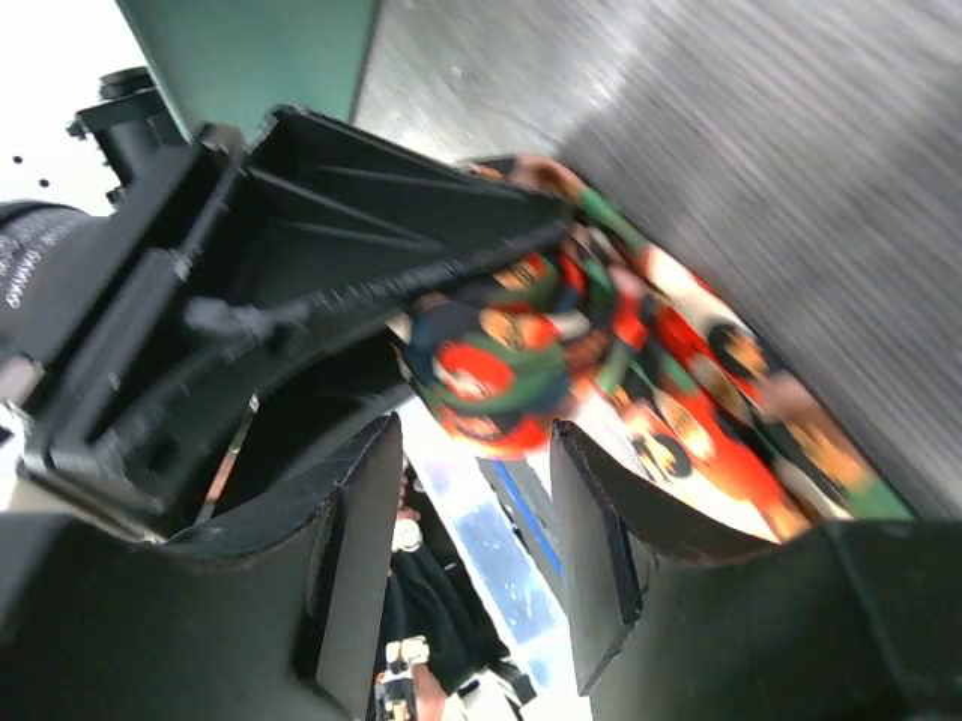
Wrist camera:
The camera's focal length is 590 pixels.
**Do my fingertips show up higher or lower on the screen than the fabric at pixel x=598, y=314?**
The fingertips are lower in the frame.

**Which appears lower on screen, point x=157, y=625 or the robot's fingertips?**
Point x=157, y=625 is lower in the frame.

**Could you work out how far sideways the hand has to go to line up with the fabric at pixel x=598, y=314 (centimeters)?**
Maybe 3.0 centimeters right.

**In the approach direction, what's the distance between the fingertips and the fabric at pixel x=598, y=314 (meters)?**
0.017 meters.

